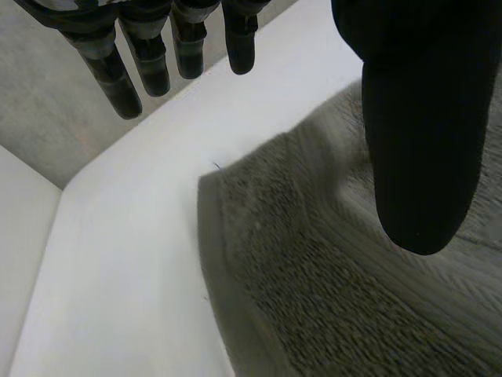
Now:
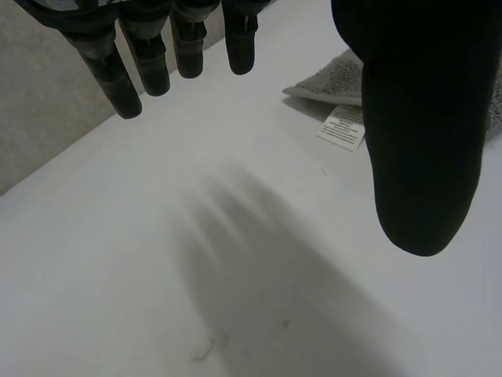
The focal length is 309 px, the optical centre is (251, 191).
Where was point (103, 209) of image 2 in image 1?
[194, 195]
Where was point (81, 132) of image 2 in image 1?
[155, 105]
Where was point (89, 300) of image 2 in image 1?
[191, 328]
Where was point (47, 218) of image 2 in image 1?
[123, 204]
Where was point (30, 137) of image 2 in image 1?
[101, 111]
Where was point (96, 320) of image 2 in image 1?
[207, 365]
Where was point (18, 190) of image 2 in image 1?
[90, 170]
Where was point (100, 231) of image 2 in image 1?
[194, 224]
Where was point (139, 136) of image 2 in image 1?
[226, 104]
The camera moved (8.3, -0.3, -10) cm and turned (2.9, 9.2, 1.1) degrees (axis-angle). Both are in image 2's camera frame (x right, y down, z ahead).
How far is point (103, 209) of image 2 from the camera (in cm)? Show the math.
In image 1: (194, 195)
Lens distortion: small
With the camera's turn undone = (194, 195) rotated by (-2.9, -9.2, -1.1) degrees = (141, 213)
Parallax in x = 141 - 103 = 38 px
Pixels from centre = 141 - 251 = -110 px
Depth = (focal length * move right - pixels from centre * move ahead) / parallax = (309 * 8.3 - (-110) * (-10)) / 38 = (2564.7 - 1100) / 38 = 1464.7 / 38 = 38.5 cm
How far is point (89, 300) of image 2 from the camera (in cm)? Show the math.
In image 1: (191, 328)
Lens distortion: small
With the camera's turn undone = (191, 328) rotated by (-2.9, -9.2, -1.1) degrees = (138, 356)
Parallax in y = 356 - 300 = 56 px
Pixels from centre = 356 - 191 = 165 px
Depth = (focal length * move down - pixels from centre * move ahead) / parallax = (309 * (-0.3) - 165 * (-10)) / 56 = (-92.7 - (-1650)) / 56 = 1557.3 / 56 = 27.8 cm
